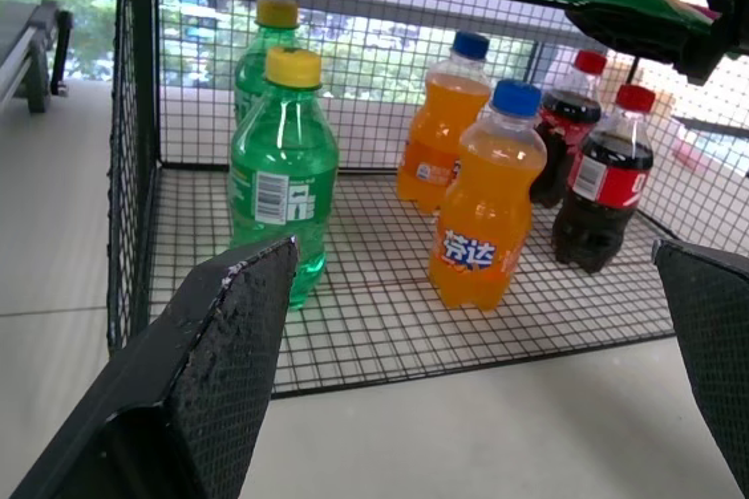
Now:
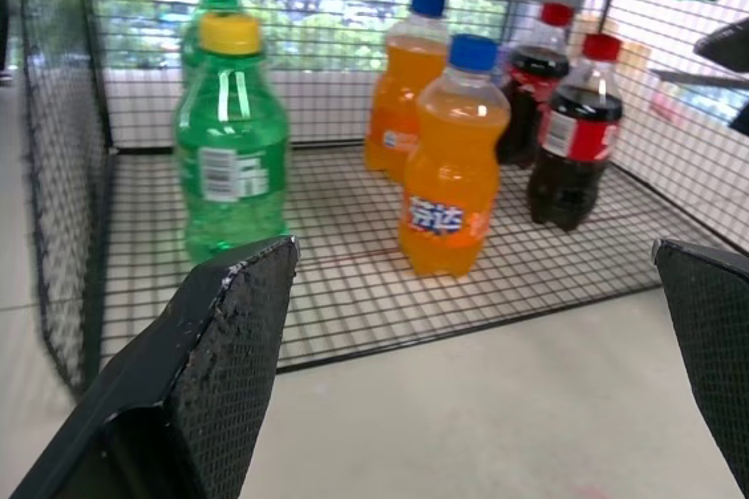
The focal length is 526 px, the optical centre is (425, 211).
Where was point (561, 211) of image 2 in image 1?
[586, 253]
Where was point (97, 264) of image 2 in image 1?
[142, 274]
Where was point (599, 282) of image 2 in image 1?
[621, 325]
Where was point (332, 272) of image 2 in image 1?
[363, 298]
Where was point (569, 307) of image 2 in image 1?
[591, 348]
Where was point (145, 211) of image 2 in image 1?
[187, 225]
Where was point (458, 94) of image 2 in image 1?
[500, 137]
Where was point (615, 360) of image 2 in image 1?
[635, 405]
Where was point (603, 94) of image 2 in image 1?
[634, 143]
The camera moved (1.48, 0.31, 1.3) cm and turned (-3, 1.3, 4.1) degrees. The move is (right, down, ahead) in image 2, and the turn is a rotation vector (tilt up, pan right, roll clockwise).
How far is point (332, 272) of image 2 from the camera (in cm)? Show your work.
In image 1: (363, 298)
Lens distortion: small
Without the rotation = (363, 298) rotated by (3, -1.3, -4.1) degrees = (357, 275)
Parallax in x = 357 − 332 = 25 px
Pixels from centre = 357 − 425 = -68 px
Depth = (focal length × move right − pixels from centre × move ahead) / parallax = (526 × 1.48 − (-68) × 1.3) / 25 = (778.48 − (-88.4)) / 25 = 866.88 / 25 = 34.7 cm
